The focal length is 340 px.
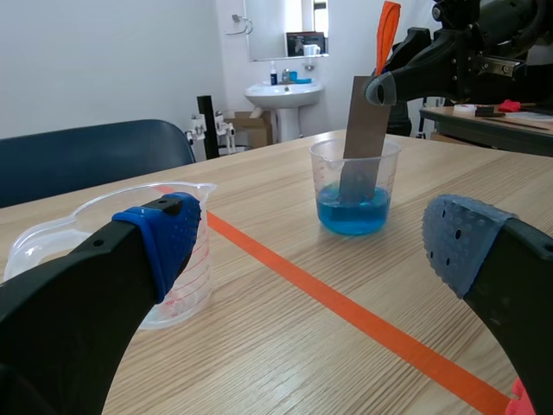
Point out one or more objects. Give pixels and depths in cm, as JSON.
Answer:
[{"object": "empty measuring jug", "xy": [187, 281], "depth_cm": 23.9}]

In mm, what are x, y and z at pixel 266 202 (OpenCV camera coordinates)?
(-17, -15, 460)

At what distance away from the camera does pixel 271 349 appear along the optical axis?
0.729 feet

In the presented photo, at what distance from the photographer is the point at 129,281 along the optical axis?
0.087m

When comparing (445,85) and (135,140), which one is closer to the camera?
(445,85)

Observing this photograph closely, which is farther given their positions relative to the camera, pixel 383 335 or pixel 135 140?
pixel 135 140

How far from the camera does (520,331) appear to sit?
81 millimetres

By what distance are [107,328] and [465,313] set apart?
24.4 cm

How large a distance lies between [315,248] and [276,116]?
2.360 m

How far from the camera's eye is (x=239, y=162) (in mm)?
659

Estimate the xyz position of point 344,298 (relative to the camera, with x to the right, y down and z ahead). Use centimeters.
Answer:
(5.1, 6.7, 26.6)

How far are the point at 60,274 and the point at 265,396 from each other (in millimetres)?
159

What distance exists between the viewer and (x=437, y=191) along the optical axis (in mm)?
467

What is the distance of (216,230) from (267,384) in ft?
0.717

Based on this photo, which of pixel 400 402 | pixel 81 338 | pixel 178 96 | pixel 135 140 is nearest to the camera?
pixel 81 338

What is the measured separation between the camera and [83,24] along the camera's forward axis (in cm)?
197.2

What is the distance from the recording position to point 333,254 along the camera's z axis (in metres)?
0.329

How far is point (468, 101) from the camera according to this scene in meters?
0.313
